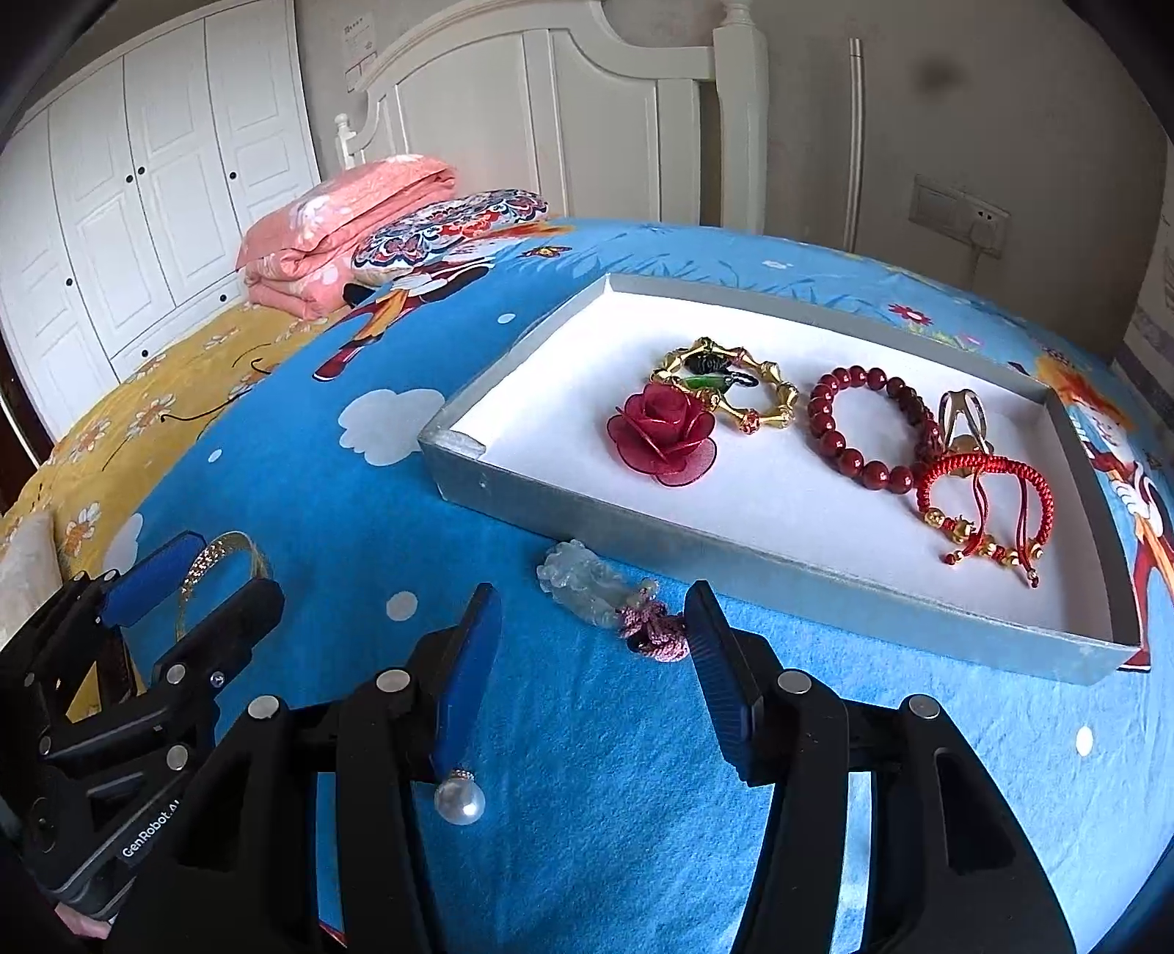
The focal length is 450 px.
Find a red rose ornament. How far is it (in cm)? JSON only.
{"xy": [662, 428], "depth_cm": 16.4}
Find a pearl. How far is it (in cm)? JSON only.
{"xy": [458, 800], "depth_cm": 9.1}
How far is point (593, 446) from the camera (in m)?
0.190
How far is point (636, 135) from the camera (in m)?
0.668
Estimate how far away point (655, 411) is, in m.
0.166
